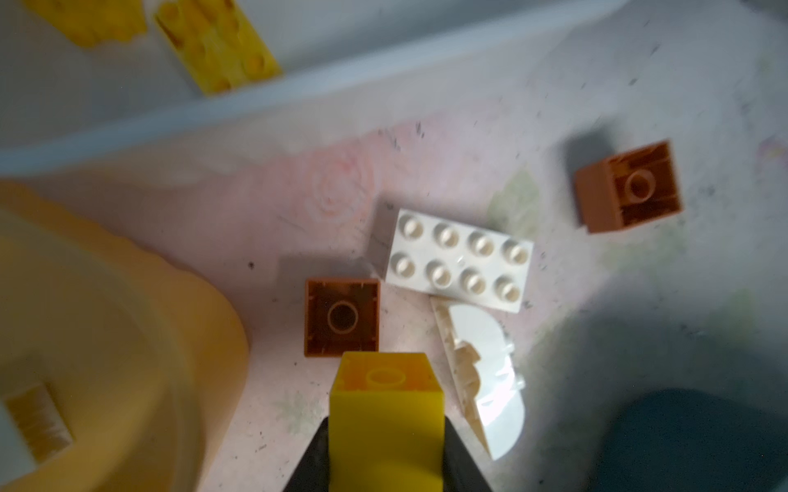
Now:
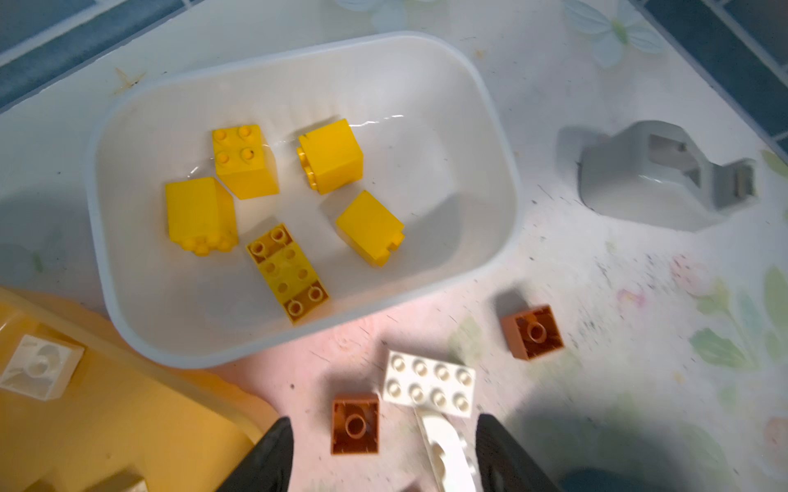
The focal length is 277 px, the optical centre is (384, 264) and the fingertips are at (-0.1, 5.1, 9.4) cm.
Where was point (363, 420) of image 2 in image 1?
[355, 309]
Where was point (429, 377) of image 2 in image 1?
[460, 251]
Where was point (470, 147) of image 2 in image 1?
out of view
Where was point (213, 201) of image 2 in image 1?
out of view
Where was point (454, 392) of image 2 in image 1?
[497, 276]
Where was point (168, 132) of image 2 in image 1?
out of view
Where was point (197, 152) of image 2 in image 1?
out of view
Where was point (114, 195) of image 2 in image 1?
out of view
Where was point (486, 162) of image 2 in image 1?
out of view
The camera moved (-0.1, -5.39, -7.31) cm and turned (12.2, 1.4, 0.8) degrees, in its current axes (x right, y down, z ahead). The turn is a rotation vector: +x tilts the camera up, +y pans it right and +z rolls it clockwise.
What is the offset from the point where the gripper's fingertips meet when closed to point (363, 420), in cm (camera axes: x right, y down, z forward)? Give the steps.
Same point in image 1: (355, 309)
Lens distortion: small, but non-square pixels can throw off triangulation
Depth by eye ≈ 18.7 cm
Right of the camera ≈ -1.4 cm
Down from the camera ≈ 9.7 cm
From the fingertips = (right, down, depth) − fingertips = (-1.4, 9.7, 18.7) − (-0.1, 5.1, 9.4) = (-1.3, 4.6, 9.3) cm
Is that point where the fingertips would close? no
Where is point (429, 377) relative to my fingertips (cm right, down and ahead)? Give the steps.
Same point in image 1: (460, 251)
Lens distortion: small, but non-square pixels can throw off triangulation
Depth by eye ≈ 19.6 cm
Right of the camera ≈ 3.2 cm
Down from the camera ≈ 7.4 cm
From the fingertips = (right, down, depth) − fingertips = (3.2, 7.4, 19.6) − (-0.1, 5.1, 9.4) = (3.3, 2.3, 10.2) cm
Is that point where the fingertips would close? no
